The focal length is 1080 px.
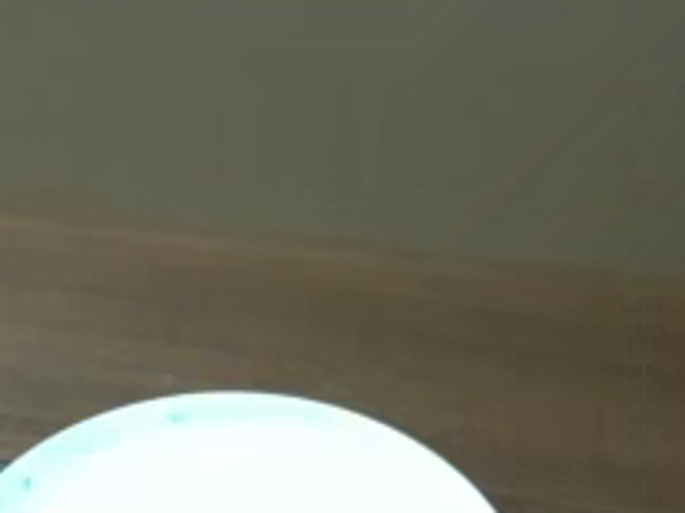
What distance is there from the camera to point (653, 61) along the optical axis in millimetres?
577

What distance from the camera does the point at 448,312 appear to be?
573mm

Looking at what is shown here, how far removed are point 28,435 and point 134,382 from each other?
60 millimetres

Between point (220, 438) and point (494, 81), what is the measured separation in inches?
11.24

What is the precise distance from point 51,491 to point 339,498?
3.93 inches

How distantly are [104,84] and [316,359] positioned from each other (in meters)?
0.222

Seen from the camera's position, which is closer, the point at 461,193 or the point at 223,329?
the point at 223,329

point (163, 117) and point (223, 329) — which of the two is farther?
point (163, 117)

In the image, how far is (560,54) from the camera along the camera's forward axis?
1.905ft

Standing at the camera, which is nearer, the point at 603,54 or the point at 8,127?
the point at 603,54

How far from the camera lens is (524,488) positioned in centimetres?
43.9

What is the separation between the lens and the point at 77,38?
61.3cm

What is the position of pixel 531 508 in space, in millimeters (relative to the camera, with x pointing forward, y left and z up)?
(426, -70, -96)

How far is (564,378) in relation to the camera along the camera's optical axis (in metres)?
0.519

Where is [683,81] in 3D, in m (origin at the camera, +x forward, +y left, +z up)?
(0.579, -0.171, 0.090)

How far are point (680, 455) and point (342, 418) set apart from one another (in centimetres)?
16.0

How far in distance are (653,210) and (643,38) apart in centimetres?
9.5

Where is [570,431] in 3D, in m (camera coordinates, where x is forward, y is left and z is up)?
(0.477, -0.095, -0.075)

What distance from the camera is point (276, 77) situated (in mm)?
608

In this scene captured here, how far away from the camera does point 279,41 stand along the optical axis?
598 millimetres

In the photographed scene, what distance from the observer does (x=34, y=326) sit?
1.761 ft
